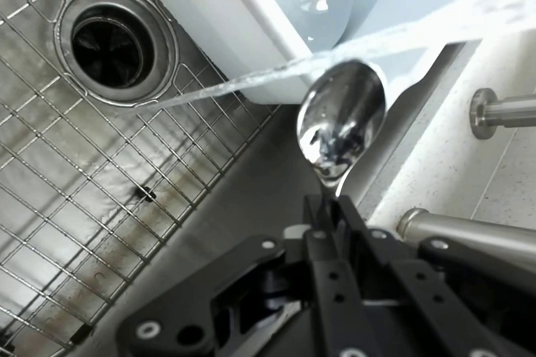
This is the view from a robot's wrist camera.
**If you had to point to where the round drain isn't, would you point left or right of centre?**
Right.

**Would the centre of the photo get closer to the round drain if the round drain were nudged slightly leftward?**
No.

